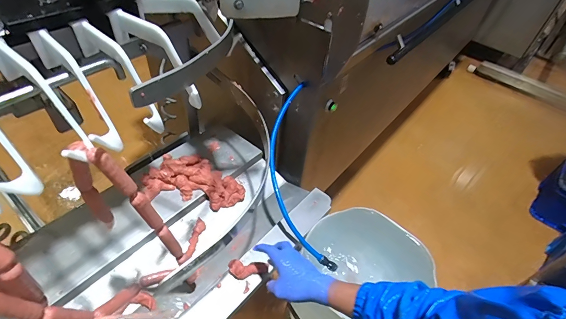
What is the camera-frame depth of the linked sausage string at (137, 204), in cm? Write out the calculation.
Edges: (71, 143), (179, 263)
Real size across the line of sight ≈ 24.9 cm
Size in the image = √((179 − 71)² + (263 − 143)²) = 161 px
Focal length ≈ 320 px
Distance = focal length × real size / size in the image = 320 × 24.9 / 161 = 49.5 cm
